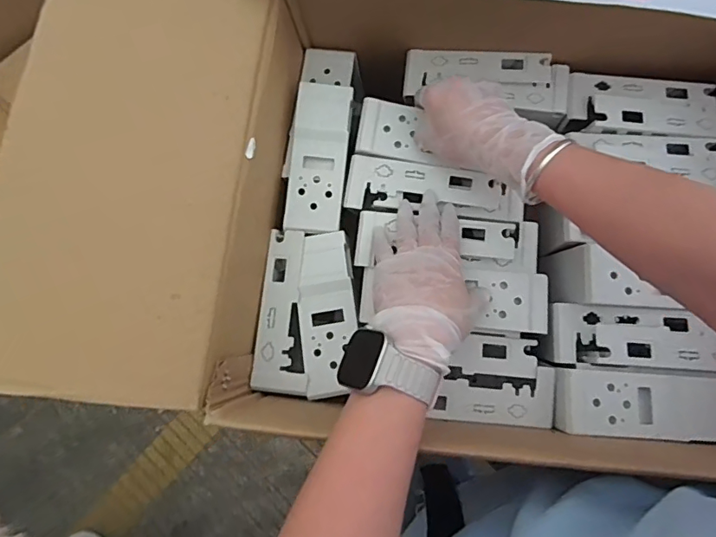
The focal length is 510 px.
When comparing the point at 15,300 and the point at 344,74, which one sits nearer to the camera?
the point at 15,300

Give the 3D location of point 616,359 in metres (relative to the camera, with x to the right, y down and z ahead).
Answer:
(0.224, 0.077, 0.435)

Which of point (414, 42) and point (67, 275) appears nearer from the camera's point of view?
point (67, 275)

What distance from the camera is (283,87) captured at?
46.5cm

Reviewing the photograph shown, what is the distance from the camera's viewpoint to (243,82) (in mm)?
399

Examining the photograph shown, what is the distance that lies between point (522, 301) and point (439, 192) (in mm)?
125

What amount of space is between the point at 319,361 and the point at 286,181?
6.77 inches

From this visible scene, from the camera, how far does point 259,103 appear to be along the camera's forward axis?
409mm

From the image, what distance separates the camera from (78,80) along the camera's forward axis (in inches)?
15.21

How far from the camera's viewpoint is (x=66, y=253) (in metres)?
0.37

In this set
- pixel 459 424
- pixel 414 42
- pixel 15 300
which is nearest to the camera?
pixel 15 300

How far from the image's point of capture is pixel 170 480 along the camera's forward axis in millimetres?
1266

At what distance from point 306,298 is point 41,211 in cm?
21.7

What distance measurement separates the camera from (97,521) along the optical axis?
124.3 centimetres

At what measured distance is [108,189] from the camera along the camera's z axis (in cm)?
38.2

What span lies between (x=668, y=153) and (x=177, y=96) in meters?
0.45

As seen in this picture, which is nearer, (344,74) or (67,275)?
(67,275)

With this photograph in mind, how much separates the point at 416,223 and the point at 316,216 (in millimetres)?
98

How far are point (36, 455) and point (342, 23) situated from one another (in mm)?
1220

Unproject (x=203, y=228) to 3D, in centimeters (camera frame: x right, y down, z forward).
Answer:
(-11.5, -3.3, 39.2)

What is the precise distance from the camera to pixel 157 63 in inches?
15.52

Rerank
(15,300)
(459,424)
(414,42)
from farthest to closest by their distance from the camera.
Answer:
(414,42), (459,424), (15,300)

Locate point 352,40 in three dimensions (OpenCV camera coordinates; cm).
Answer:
(-0.5, -23.6, 49.8)
